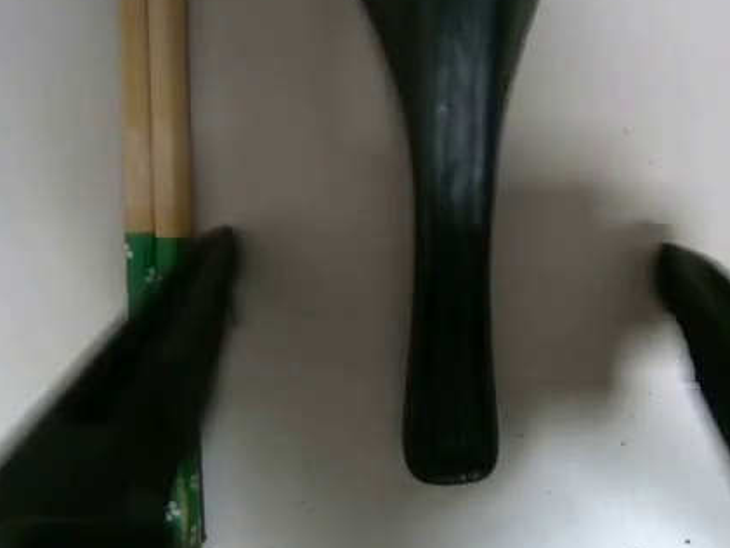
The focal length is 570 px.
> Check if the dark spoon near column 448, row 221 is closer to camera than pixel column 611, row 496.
Yep
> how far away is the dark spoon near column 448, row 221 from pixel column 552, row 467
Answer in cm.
6.6
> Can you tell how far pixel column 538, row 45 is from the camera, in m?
0.116
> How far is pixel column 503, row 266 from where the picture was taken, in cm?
12.3
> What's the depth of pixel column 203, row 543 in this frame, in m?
0.137
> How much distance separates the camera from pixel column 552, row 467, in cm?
13.1
